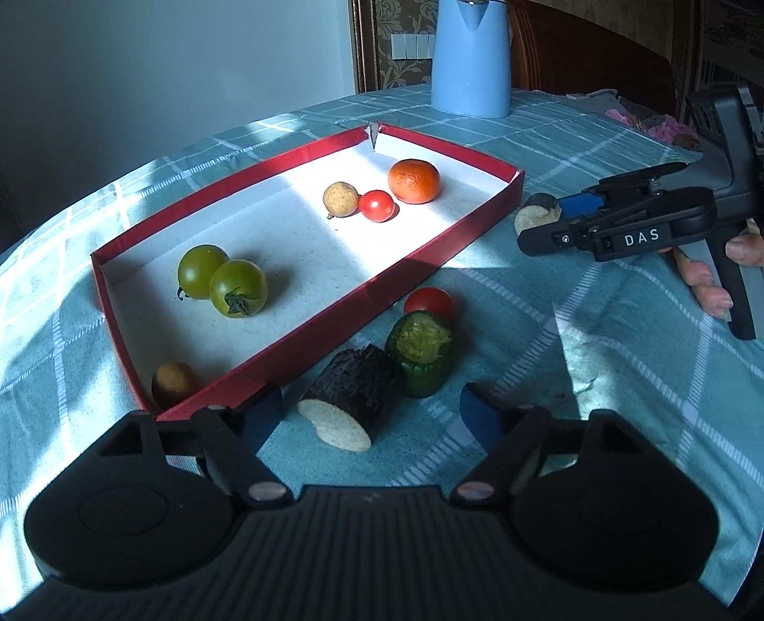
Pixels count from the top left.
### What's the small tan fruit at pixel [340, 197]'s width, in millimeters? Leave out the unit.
27

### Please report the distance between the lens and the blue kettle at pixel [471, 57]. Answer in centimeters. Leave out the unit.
47.0

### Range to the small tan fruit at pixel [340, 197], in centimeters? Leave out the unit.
26.4

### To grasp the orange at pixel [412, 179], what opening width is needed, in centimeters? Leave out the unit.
4.3

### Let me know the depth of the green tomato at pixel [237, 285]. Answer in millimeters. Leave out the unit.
182

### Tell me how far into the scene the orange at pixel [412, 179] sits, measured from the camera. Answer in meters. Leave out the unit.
0.273

